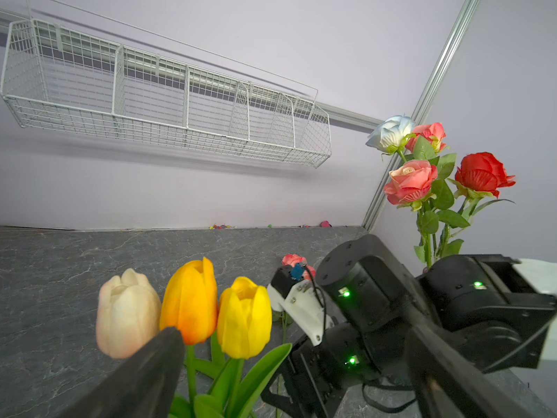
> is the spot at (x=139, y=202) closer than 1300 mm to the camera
yep
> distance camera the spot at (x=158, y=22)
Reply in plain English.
Maybe 463 mm.
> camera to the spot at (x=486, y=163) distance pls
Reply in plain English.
The spot at (x=486, y=163) sits about 346 mm away.
